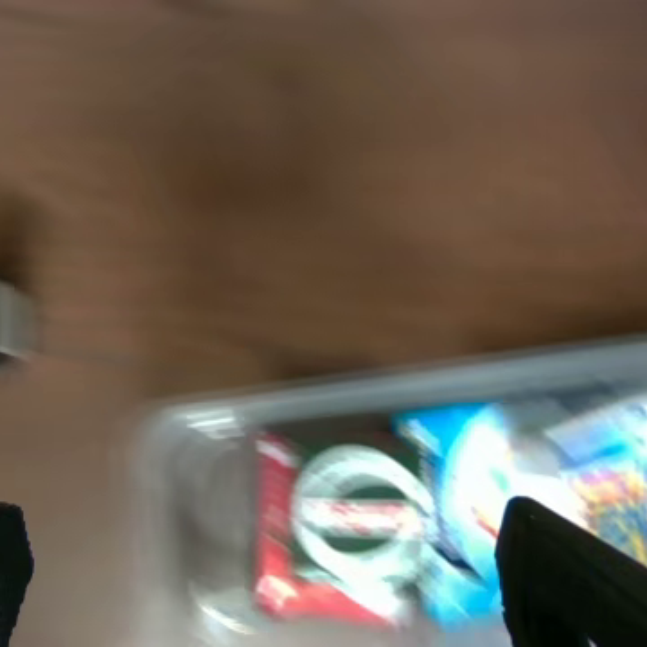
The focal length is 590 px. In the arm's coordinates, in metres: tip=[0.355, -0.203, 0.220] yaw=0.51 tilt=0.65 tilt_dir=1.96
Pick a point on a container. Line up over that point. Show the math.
Container: pixel (194, 457)
Going straight down, the gripper lands at: (207, 464)
Error right in the picture ≈ -0.007 m
Error up in the picture ≈ 0.004 m
Picture right, in the arm's axes = (cos(yaw), sin(yaw)) = (cos(0.51), sin(0.51)) = (0.873, 0.488)
Picture up, in the arm's axes = (-sin(yaw), cos(yaw)) = (-0.488, 0.873)
Move = error right * picture right + error up * picture up = -0.007 * (0.873, 0.488) + 0.004 * (-0.488, 0.873) = (-0.008, 0.000) m
Goal = tip + move = (0.355, -0.203) + (-0.008, 0.000) = (0.347, -0.203) m
Distance to move = sqrt((-0.008)^2 + 0.000^2) = 0.008 m
Lined up already (within 0.02 m)? 0.008 < 0.02, so yes
